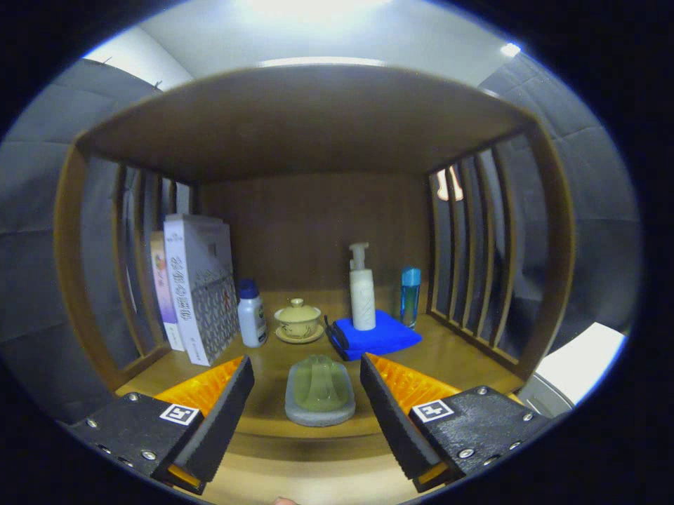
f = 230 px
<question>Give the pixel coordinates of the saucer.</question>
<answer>column 305, row 340</answer>
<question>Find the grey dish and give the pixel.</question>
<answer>column 319, row 415</answer>
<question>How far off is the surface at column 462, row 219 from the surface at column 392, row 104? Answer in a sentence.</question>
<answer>Measured in 3D, the distance from the surface at column 392, row 104 to the surface at column 462, row 219 is 27.5 cm.</answer>
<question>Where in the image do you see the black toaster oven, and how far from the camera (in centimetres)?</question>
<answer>No black toaster oven in view, so I can't say.</answer>
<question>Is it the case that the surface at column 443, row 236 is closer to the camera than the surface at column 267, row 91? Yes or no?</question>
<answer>No.</answer>
